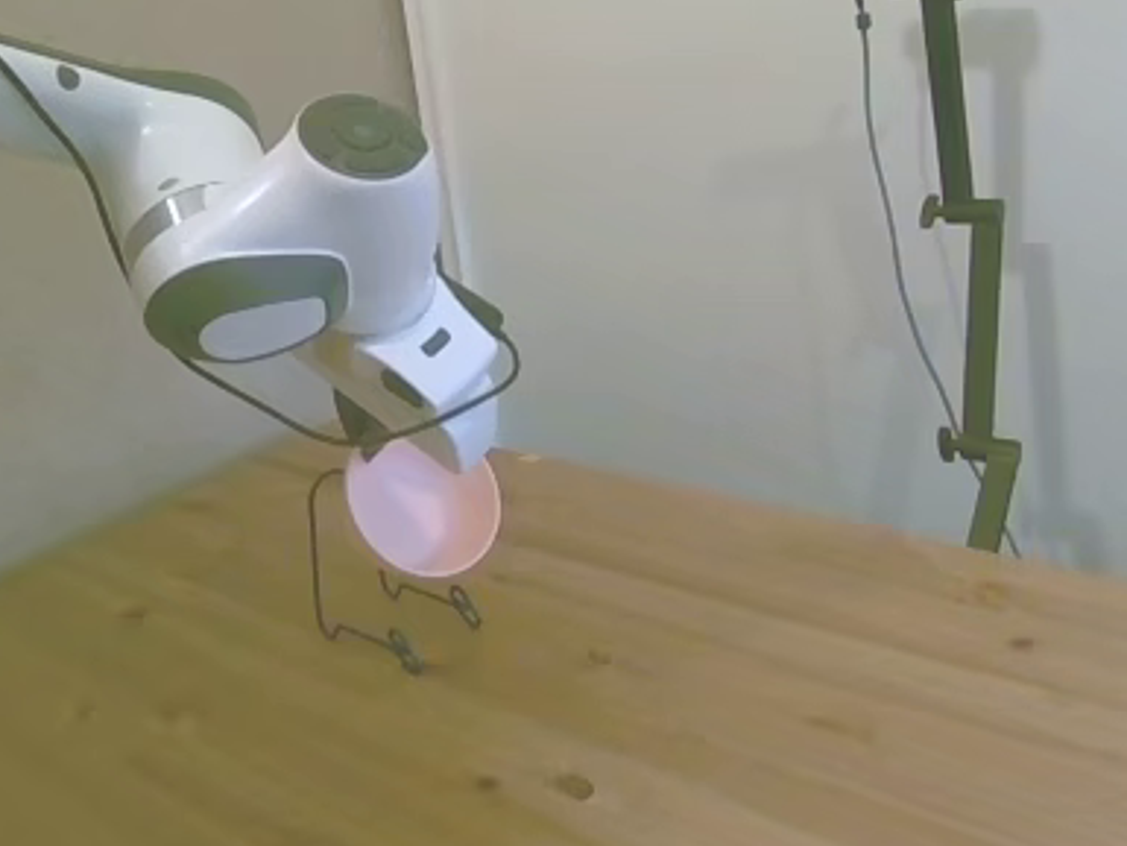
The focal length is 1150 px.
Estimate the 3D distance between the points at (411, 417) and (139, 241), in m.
0.223
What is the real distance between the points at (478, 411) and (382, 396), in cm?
7.4
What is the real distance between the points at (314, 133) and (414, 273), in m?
0.105
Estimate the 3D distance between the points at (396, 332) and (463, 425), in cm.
7.8
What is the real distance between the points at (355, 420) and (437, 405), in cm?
15.9
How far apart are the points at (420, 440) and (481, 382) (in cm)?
6.9
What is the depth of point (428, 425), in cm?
75.1
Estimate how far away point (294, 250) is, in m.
0.611
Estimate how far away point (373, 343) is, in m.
0.698
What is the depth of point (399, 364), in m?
0.701
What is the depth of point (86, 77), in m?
0.622
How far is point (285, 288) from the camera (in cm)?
60.8
